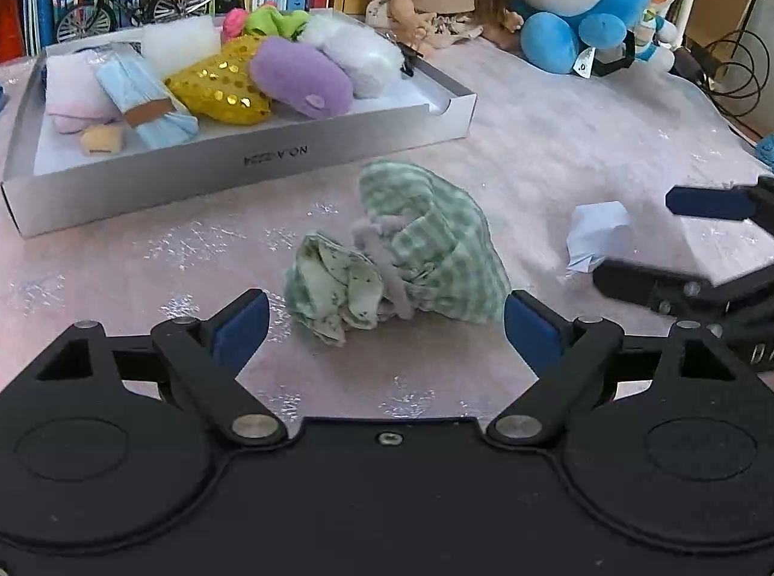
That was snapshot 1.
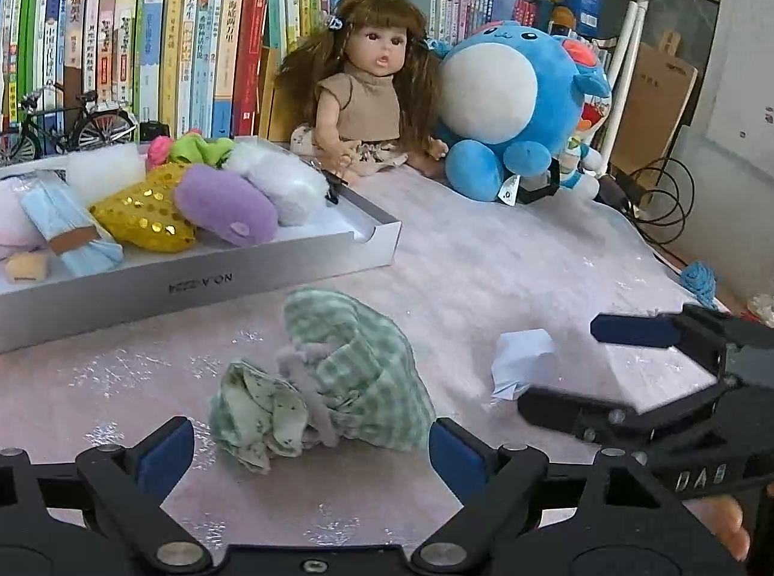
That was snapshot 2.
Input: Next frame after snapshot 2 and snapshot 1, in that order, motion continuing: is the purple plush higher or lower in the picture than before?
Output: Higher.
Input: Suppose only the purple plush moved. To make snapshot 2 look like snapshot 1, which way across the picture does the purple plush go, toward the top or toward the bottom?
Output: Toward the top.
